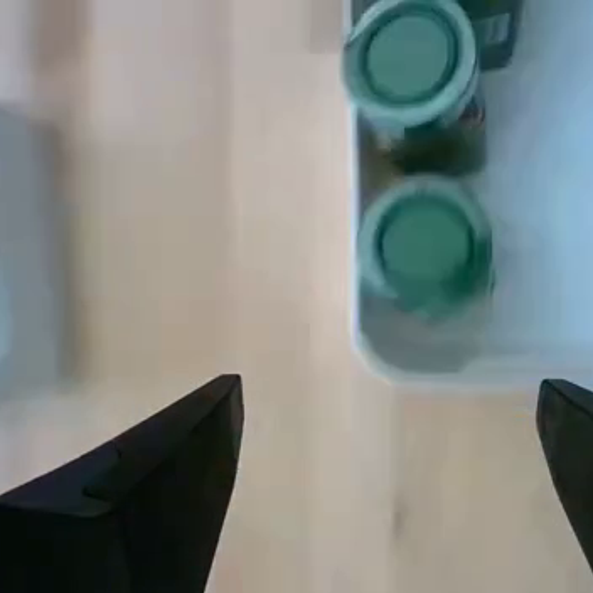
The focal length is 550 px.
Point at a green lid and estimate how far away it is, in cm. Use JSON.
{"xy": [411, 48], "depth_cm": 16.5}
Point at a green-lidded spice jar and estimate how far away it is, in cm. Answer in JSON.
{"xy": [501, 26], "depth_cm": 21.8}
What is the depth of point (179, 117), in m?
0.301
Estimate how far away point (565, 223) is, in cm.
25.9
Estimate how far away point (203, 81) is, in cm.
29.7
